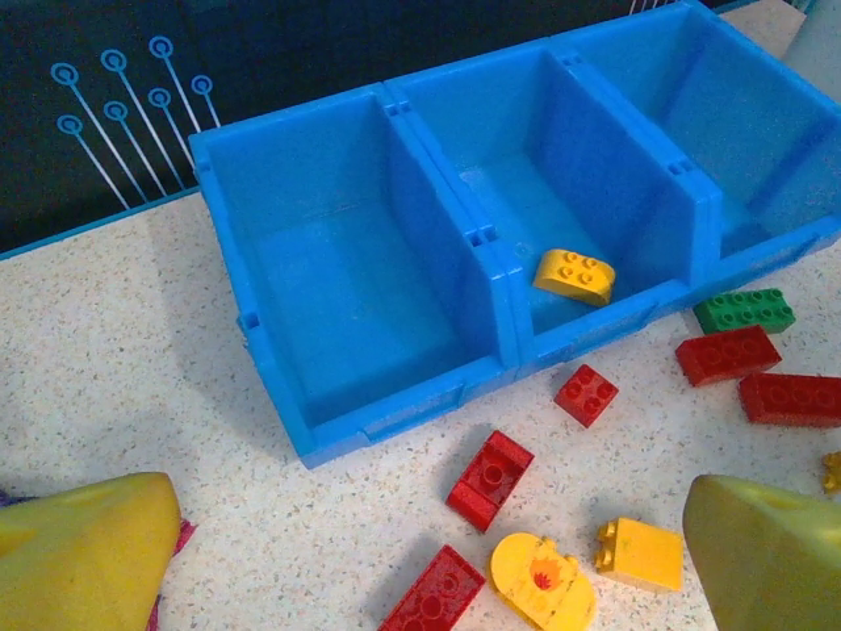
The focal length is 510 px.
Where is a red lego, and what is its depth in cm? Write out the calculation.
Location: (501, 463)
Endpoints: (464, 517), (513, 442)
Span in pixels = sqrt((513 - 464)^2 + (517 - 442)^2) = 90 px
Actual span: about 5.9 cm
Depth = focal length * actual span / span in pixels = 510 * 5.9 / 90 = 33.4 cm
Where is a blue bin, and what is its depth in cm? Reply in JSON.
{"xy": [389, 213], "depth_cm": 47.2}
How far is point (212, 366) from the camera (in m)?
0.399
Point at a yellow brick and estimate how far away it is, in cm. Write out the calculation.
Location: (640, 555)
Endpoints: (632, 584), (650, 526)
Span in pixels = sqrt((650 - 632)^2 + (584 - 526)^2) = 61 px
Actual span: about 3.5 cm
Depth = focal length * actual span / span in pixels = 510 * 3.5 / 61 = 29.3 cm
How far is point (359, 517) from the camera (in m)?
0.341
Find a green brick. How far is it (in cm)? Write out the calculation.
Location: (740, 309)
Endpoints: (697, 318), (790, 309)
Span in pixels = sqrt((790 - 697)^2 + (318 - 309)^2) = 93 px
Actual span: about 6.9 cm
Depth = focal length * actual span / span in pixels = 510 * 6.9 / 93 = 37.8 cm
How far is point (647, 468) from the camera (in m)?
0.355
